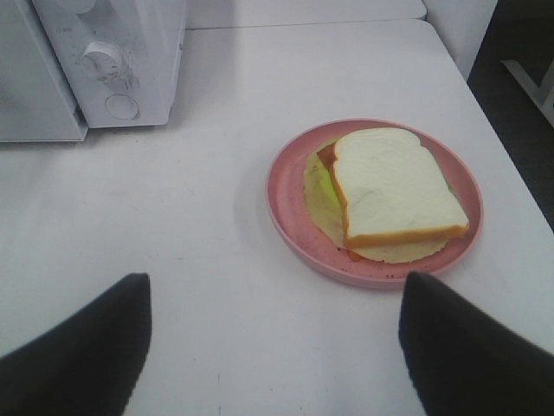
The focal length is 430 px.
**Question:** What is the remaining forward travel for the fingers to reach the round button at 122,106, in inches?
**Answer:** 15.6 in

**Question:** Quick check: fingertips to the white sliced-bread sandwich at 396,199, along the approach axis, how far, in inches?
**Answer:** 10.5 in

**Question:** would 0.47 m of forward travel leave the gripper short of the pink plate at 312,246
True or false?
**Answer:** False

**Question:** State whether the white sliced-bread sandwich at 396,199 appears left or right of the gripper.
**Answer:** Right

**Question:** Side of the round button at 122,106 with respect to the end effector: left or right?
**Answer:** Left

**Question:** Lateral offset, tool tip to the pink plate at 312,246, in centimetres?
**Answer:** Right by 4.0 cm

